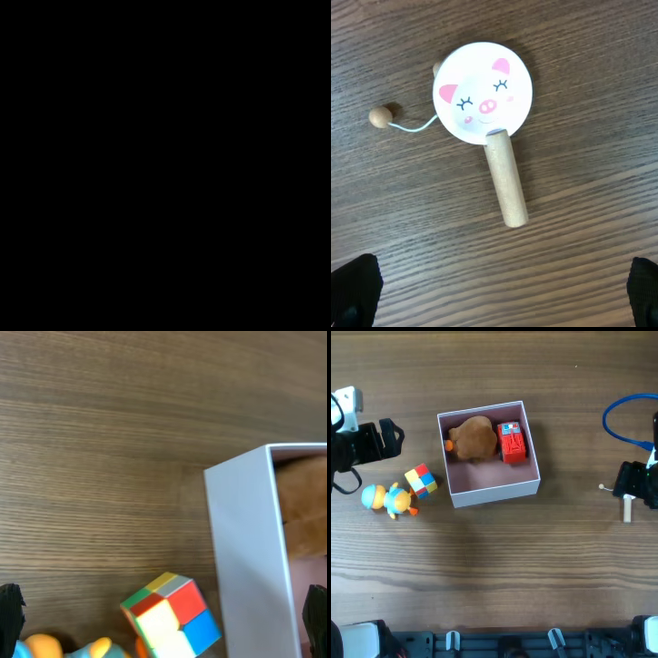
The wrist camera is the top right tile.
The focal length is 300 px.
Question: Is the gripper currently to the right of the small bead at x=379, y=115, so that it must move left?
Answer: Yes

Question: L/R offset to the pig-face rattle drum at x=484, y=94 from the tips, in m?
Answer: Left 0.010m

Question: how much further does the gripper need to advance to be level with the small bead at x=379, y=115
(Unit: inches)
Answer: 3.1in

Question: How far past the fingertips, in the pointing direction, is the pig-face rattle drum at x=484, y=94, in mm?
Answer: 75mm

